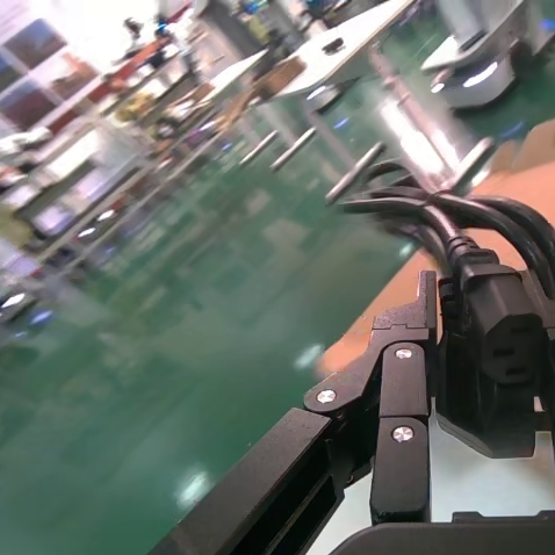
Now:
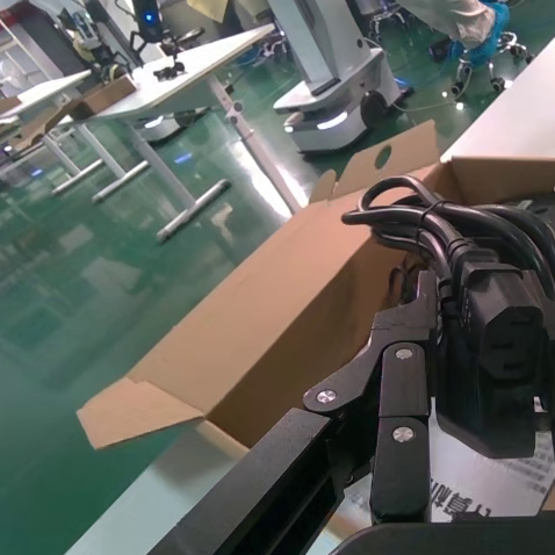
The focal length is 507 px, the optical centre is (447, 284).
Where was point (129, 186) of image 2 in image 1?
[299, 153]
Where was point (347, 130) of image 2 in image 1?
[496, 83]
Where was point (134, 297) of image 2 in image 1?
[310, 255]
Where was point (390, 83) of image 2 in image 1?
[537, 27]
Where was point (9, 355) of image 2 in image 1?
[221, 304]
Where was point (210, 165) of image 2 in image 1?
[365, 128]
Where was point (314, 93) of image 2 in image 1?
[462, 48]
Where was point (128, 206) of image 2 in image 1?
[298, 171]
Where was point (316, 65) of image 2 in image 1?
[462, 17]
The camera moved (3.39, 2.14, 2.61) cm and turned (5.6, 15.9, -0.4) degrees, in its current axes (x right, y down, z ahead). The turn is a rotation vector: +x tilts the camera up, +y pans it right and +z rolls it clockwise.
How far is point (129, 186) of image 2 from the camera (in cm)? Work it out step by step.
In image 1: (299, 153)
Lens distortion: small
With the camera's turn undone = (299, 153) rotated by (-5.6, -15.9, 0.4) degrees = (134, 190)
Disparity in x = 134 - 129 = 5 px, too small to triangulate
Estimated depth ≈ 340.9 cm
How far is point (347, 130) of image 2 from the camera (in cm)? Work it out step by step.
In image 1: (496, 83)
Lens distortion: small
With the camera's turn undone = (496, 83) rotated by (-5.6, -15.9, 0.4) degrees = (356, 137)
Disparity in x = 356 - 347 = 9 px, too small to triangulate
Estimated depth ≈ 228.4 cm
